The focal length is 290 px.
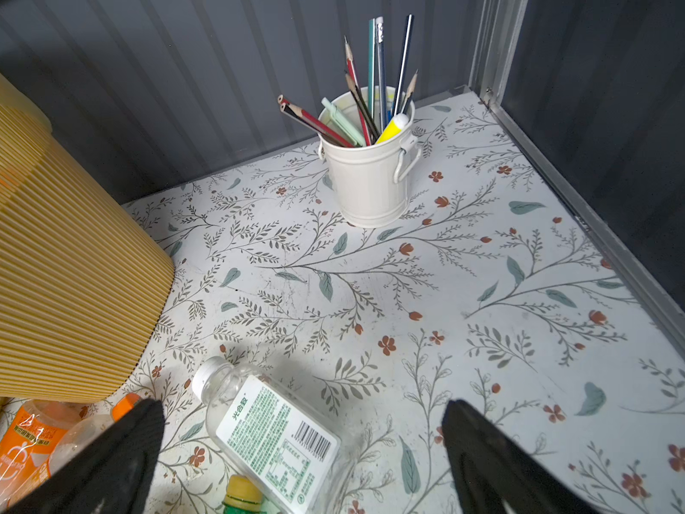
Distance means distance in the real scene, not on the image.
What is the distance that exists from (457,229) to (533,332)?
4.62 inches

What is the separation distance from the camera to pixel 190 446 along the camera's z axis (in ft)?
0.89

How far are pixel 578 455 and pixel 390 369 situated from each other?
0.447ft

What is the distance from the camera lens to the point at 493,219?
0.34 m

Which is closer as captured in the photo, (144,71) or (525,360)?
(525,360)

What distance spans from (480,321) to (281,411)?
196 mm

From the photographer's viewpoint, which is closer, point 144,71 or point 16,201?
point 16,201

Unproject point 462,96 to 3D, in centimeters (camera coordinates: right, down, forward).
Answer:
(17.5, -22.5, 45.3)

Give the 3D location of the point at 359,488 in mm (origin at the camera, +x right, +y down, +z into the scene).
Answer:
(12, 175, 240)

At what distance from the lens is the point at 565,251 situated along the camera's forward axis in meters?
0.31

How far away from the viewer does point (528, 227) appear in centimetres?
32.8

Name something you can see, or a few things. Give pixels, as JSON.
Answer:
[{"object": "clear bottle", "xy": [273, 427]}]

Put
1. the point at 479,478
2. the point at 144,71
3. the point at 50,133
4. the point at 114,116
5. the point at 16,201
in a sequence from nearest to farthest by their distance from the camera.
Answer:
1. the point at 479,478
2. the point at 16,201
3. the point at 50,133
4. the point at 144,71
5. the point at 114,116

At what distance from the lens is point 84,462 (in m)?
0.06

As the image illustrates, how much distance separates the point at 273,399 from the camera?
0.24 metres

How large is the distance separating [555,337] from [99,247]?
0.43 metres

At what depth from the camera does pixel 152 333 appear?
34.0 centimetres

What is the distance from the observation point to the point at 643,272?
332 mm
